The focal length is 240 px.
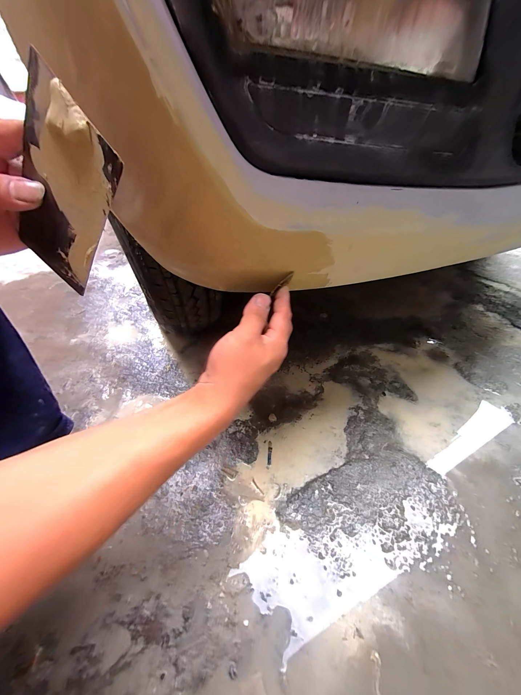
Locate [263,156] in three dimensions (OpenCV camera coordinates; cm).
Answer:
(0.3, -15.8, 20.1)

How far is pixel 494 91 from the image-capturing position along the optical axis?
7.96 inches

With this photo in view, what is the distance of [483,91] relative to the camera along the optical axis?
7.92 inches

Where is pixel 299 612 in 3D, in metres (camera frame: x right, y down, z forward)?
(0.052, 0.353, 0.322)

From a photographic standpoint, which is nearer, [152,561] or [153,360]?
[152,561]

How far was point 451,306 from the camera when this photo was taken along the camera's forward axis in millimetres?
842

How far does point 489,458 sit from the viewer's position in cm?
46.3

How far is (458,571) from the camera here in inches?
13.83

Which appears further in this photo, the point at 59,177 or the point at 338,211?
the point at 338,211

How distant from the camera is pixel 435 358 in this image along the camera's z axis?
67.1 cm

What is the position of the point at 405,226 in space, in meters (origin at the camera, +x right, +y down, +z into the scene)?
(0.149, -0.124, 0.248)

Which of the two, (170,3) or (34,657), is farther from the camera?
(34,657)

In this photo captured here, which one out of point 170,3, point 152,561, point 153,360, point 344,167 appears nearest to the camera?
point 170,3

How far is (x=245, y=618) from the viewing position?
0.33 m

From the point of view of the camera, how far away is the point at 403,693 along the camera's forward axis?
0.915 ft

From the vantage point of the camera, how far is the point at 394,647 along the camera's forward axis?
0.30m

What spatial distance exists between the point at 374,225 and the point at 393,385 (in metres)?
0.47

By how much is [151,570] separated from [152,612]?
46 millimetres

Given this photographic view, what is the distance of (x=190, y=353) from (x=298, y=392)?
33.5 centimetres

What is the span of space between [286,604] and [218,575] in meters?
0.10

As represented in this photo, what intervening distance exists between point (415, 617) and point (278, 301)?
1.472ft

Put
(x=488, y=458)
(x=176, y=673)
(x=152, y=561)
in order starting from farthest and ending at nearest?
(x=488, y=458), (x=152, y=561), (x=176, y=673)

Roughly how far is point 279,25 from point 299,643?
65.3 cm
